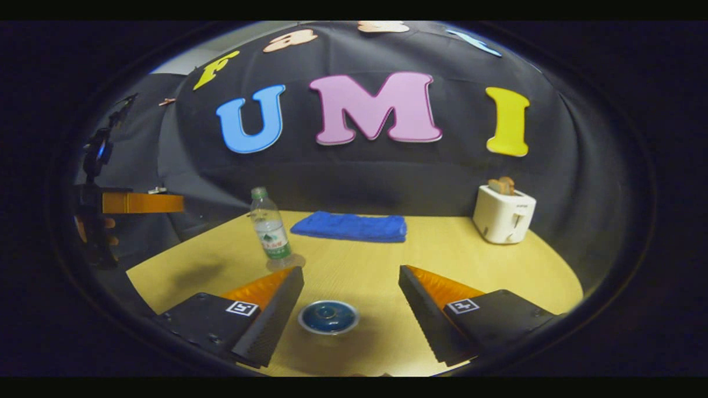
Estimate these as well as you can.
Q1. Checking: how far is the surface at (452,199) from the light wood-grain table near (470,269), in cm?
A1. 33.4 cm

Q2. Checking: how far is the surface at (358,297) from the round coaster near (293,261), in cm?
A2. 20.1 cm

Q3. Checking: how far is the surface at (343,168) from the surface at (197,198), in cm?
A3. 77.4 cm

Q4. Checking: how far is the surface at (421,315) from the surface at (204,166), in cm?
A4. 104.4 cm

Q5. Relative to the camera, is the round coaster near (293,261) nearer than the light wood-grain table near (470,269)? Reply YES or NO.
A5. NO

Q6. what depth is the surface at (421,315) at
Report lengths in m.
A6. 0.089 m

